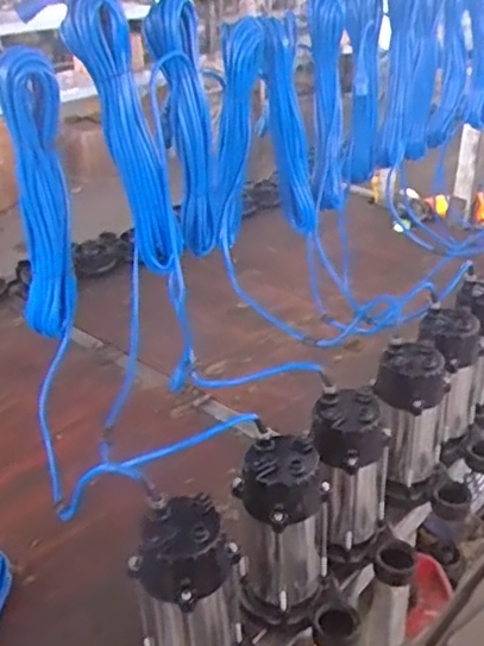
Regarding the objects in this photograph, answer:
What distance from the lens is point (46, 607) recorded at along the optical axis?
0.93m

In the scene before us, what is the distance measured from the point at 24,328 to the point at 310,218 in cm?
68.4

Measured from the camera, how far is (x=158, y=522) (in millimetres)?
725

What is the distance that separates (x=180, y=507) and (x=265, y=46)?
66.3 cm

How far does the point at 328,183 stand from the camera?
121.4cm

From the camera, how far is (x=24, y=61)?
2.394 ft

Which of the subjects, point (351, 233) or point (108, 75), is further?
point (351, 233)

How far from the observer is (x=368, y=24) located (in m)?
1.16

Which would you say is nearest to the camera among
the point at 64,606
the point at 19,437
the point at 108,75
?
the point at 108,75

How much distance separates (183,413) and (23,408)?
0.28 metres

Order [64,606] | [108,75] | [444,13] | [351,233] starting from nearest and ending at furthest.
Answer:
[108,75] < [64,606] < [444,13] < [351,233]

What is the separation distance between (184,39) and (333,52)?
1.010 feet

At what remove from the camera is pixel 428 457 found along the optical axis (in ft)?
3.39

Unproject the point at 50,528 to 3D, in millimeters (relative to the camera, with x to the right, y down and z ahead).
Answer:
(-273, 294, 1022)

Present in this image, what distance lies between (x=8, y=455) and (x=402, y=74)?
0.96 meters

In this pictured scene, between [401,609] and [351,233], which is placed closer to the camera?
[401,609]

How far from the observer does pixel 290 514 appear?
794mm

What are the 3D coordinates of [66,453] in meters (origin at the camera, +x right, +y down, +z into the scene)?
(-0.295, 0.219, 1.196)

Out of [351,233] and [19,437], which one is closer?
[19,437]

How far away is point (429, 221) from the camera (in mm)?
1931

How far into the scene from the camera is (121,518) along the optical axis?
104.2 cm

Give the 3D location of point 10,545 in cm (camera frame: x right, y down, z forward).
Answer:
(-32.5, 31.1, 100.4)

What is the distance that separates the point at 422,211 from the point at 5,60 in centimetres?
142.3
